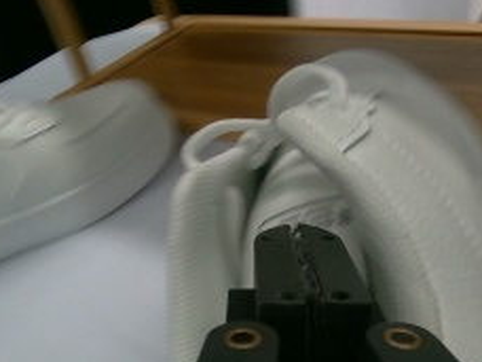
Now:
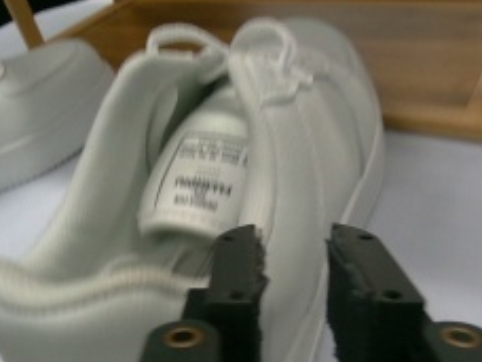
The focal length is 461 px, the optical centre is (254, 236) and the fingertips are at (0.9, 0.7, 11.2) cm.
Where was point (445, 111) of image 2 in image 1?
out of view
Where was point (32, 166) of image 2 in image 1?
[82, 215]
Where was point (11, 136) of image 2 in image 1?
[63, 186]
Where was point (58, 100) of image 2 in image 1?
[112, 147]
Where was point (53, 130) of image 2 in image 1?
[106, 178]
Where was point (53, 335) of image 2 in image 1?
out of view
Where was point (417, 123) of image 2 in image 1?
out of view
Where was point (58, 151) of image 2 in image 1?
[109, 200]
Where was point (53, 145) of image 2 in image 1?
[105, 193]
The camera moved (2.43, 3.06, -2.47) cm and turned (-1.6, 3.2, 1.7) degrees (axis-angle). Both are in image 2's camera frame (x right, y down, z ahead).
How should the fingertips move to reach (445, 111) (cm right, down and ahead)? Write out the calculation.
Match in image 1: out of view, so can't triangulate
Depth by eye ≈ 28.3 cm
Right of the camera = (x − centre x) × depth / focal length = (445 − 254) × 28.3 / 461 = 11.7 cm
Down from the camera = (y − centre y) × depth / focal length = (111 − 236) × 28.3 / 461 = -7.7 cm
From the fingertips = (right, down, depth) − fingertips = (11.7, -7.7, 28.3) − (0.9, 0.7, 11.2) = (10.8, -8.4, 17.1) cm
Would closing now pinch that exact spot? no
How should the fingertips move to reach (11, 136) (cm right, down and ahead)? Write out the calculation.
Match in image 1: (63, 186)
Lens distortion: small
Without the rotation = (63, 186) rotated by (1.6, -3.2, -1.7) degrees = (30, 178)
Disparity in y = 178 − 136 = 42 px
Pixels from centre = 178 − 236 = -58 px
Depth = (focal length × move down − pixels from centre × move ahead) / disparity = (461 × 3.06 − (-58) × (-2.47)) / 42 = (1410.66 − 143.26) / 42 = 1267.4 / 42 = 30.2 cm
Right of the camera ≈ -16.1 cm
Down from the camera ≈ -6.6 cm
From the fingertips = (right, down, depth) − fingertips = (-16.1, -6.6, 30.2) − (0.9, 0.7, 11.2) = (-17.0, -7.3, 19.0) cm
Would closing now pinch that exact spot? no
